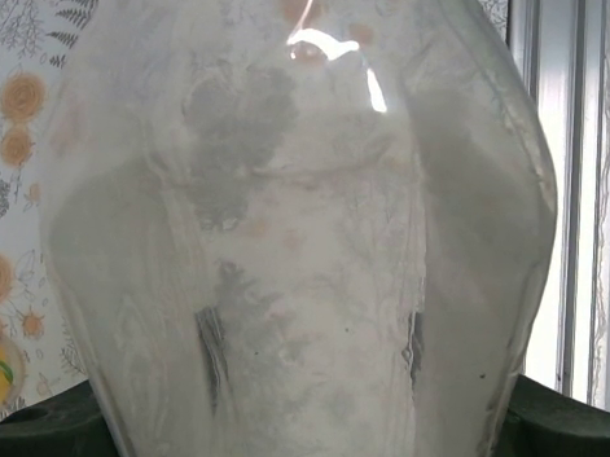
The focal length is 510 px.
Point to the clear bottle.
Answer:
(303,269)

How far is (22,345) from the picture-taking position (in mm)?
386

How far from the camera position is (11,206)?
40.4 cm

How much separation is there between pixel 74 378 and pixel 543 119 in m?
0.386

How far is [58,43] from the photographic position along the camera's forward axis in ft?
1.369

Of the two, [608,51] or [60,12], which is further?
[60,12]

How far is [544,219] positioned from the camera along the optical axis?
1.100 feet

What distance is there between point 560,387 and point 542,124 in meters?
0.176

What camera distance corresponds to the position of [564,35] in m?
0.352

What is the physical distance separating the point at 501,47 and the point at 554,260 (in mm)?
153

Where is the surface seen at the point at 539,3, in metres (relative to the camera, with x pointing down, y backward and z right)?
(-0.157, -0.358, 0.163)

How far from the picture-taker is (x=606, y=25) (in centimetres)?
34.8

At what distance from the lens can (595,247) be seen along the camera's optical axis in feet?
1.079

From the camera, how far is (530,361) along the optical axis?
12.77 inches

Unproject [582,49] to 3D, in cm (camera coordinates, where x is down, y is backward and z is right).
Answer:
(-12.2, -34.9, 19.0)

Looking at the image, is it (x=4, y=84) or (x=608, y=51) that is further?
(x=4, y=84)

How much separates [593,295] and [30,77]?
1.485 ft
